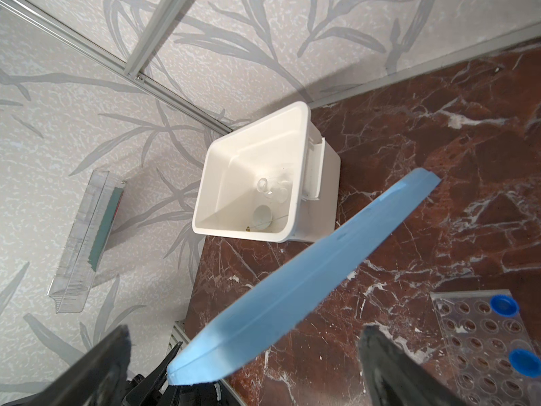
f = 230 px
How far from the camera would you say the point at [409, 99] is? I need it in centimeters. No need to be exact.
47 cm
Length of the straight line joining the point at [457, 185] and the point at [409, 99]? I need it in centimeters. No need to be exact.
18 cm
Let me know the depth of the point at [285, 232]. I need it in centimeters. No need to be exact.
36 cm
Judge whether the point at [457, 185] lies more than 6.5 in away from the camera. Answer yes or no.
Yes
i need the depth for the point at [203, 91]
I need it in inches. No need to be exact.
28 in
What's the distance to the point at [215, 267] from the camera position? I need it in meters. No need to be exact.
0.74 m
